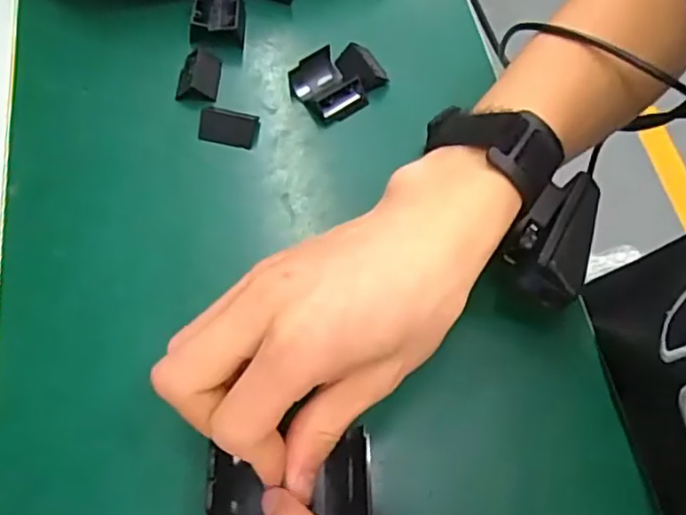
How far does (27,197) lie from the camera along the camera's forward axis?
1.178 ft

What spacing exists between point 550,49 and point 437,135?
0.074 metres

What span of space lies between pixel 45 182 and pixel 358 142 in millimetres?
181

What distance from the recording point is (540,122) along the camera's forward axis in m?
0.278

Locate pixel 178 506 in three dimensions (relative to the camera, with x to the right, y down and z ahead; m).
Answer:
(-0.074, 0.112, 0.287)

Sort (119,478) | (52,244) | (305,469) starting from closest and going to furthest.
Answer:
(305,469)
(119,478)
(52,244)

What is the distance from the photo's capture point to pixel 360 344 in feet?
0.749

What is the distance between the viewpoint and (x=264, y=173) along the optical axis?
36.9 centimetres

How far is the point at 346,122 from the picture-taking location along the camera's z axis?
38.5cm

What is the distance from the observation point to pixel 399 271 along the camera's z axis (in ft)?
0.793

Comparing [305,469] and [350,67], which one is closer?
[305,469]

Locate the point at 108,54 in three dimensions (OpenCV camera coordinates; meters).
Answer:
(-0.151, -0.130, 0.412)

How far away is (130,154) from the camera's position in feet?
1.220

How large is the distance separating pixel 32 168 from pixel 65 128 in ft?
0.105

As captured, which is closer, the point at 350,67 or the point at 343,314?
the point at 343,314

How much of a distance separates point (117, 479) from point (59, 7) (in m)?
0.310

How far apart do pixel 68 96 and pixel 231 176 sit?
123 millimetres

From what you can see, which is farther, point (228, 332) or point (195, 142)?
point (195, 142)

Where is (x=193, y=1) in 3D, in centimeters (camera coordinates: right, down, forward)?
(-9.6, -16.5, 41.3)

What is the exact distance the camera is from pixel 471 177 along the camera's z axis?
270 mm

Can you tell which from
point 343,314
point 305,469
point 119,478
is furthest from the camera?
point 119,478

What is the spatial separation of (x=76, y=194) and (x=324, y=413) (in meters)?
0.203

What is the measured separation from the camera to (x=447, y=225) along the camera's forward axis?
257 mm
